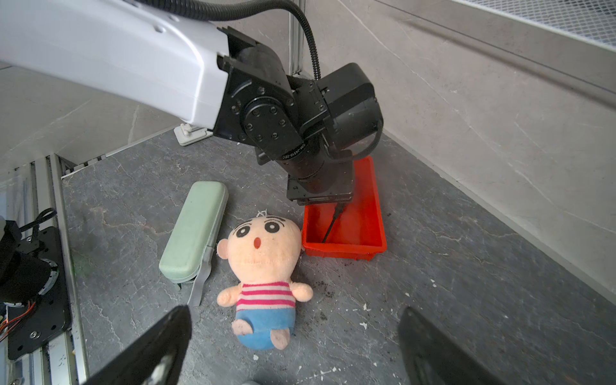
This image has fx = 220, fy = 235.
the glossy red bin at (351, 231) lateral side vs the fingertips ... Right
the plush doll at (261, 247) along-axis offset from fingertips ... 181 mm
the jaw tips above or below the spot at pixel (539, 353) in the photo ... Above
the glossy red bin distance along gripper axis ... 275 mm
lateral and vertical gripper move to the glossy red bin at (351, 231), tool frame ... 111 mm right and 164 mm down
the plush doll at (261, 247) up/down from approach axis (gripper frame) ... 120 mm down
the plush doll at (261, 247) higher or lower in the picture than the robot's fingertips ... Higher
